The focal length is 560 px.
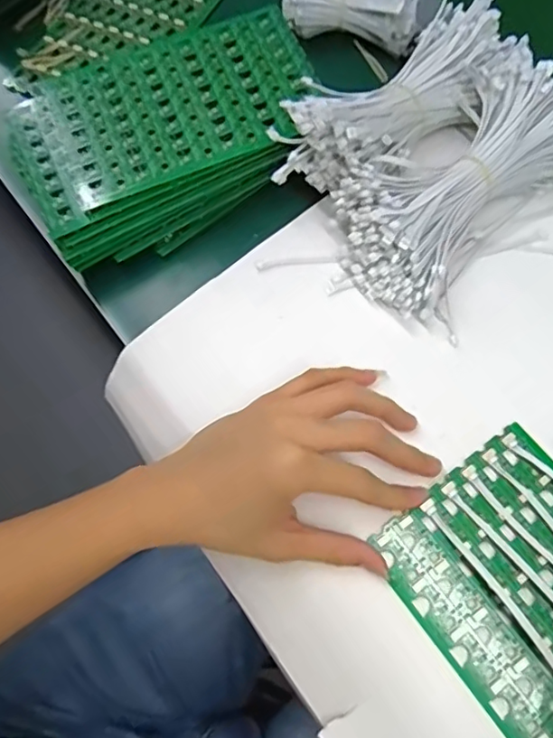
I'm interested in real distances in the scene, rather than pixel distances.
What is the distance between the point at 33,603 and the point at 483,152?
40.2cm

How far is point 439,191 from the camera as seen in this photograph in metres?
0.355

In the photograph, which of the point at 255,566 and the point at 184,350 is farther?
the point at 184,350

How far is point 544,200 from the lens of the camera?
38.7cm

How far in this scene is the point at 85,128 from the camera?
414mm

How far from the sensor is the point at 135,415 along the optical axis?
42.0cm

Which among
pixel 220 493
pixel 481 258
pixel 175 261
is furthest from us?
pixel 175 261

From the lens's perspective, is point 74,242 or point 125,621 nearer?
point 74,242

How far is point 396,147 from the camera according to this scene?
380 millimetres

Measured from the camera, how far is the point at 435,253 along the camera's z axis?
35.2 centimetres

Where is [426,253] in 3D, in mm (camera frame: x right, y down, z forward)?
(96, -73, 352)

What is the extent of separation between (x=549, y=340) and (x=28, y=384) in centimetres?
181.9

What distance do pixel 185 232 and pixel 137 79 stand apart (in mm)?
113

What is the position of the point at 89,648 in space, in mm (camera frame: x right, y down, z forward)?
(-153, 231, 476)

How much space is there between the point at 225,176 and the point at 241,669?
42.2 centimetres

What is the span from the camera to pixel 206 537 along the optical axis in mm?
316

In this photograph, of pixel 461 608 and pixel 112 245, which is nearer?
pixel 461 608

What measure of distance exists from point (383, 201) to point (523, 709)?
295 mm

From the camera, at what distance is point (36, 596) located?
34.6 centimetres

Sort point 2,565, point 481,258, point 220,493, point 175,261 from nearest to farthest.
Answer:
point 220,493, point 2,565, point 481,258, point 175,261

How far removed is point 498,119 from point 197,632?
464 mm

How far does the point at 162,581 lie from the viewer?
1.619 feet

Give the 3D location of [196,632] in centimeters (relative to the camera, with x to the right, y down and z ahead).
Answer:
(-6.7, 22.6, 48.7)
